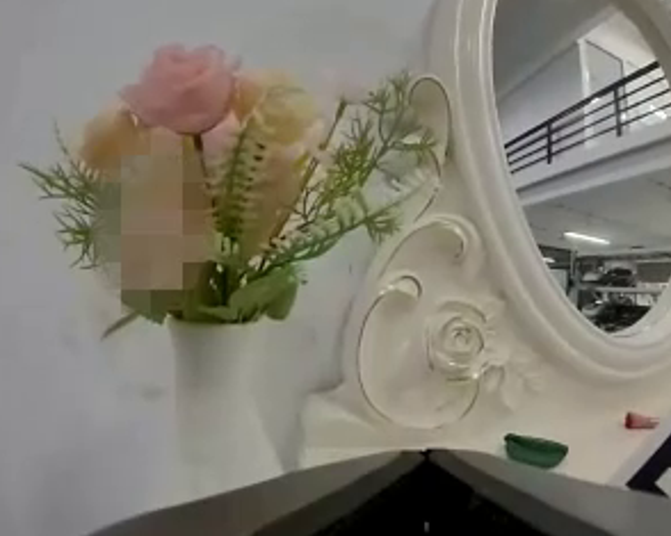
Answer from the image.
How far away from the viewer does the flowers seen at column 215, row 183 sit? Give it in mm. A rough figure will do.

141

Work out how far the point at column 350, row 489 is from the camera's viewpoint. Give it in mm. A rough figure will do.

75

Let me know the depth of the point at column 151, row 413. Give it in mm. A rough figure will do.

283

From where this photo was taken, how far away is the point at column 272, row 306? Give it in mm. A rough figure will do.

226

What distance is the point at column 500, row 142 from the camera at? Give it in mm. A rough figure will do.

275

